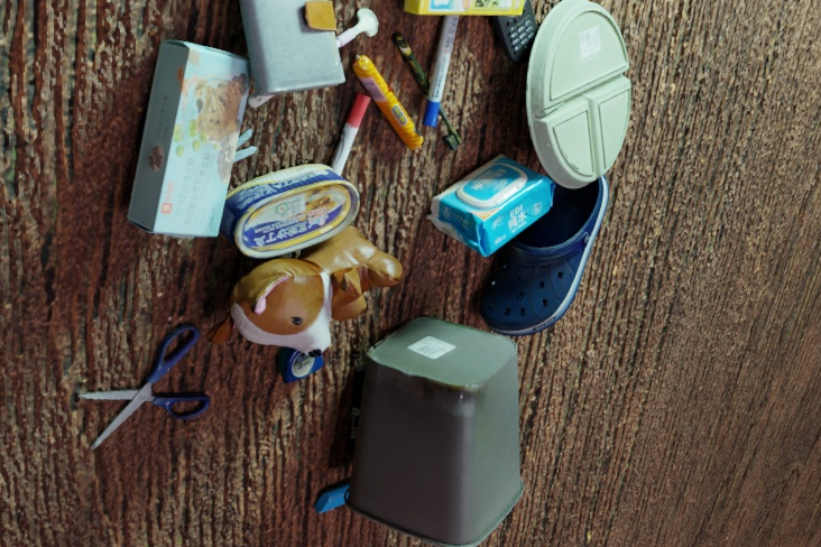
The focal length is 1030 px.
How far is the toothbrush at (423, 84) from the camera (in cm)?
115.5
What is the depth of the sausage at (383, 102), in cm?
112.1
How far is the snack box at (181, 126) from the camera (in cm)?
95.3
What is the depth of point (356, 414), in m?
1.326
